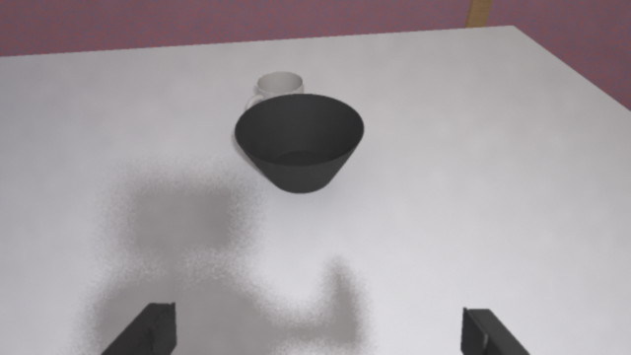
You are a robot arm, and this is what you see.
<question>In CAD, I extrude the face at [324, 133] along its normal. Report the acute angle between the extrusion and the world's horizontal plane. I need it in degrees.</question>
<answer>27 degrees</answer>
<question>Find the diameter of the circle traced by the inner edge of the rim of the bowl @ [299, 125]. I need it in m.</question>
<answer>0.162 m</answer>
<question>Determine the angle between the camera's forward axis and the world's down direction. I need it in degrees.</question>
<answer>49 degrees</answer>
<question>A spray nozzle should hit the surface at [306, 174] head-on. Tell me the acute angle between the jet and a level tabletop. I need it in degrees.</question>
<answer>24 degrees</answer>
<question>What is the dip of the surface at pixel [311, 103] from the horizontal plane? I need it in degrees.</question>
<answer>67 degrees</answer>
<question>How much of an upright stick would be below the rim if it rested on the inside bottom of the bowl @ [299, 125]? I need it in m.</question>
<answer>0.074 m</answer>
